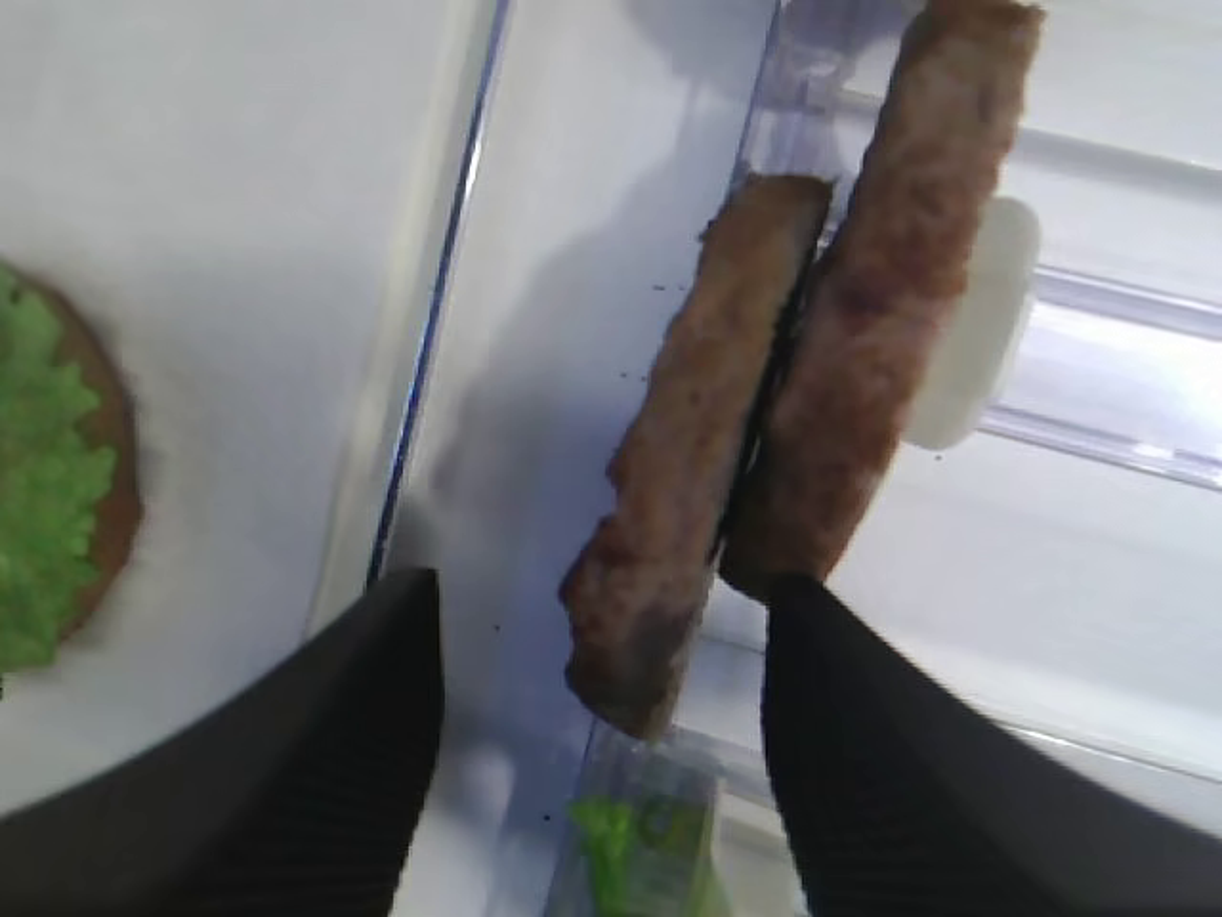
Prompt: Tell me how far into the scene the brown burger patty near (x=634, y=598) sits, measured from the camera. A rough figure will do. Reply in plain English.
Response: From the look of it, the brown burger patty near (x=634, y=598) is 108 mm from the camera.

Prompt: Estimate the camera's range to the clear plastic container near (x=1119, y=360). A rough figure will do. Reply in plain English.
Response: Measured from the camera, the clear plastic container near (x=1119, y=360) is 186 mm away.

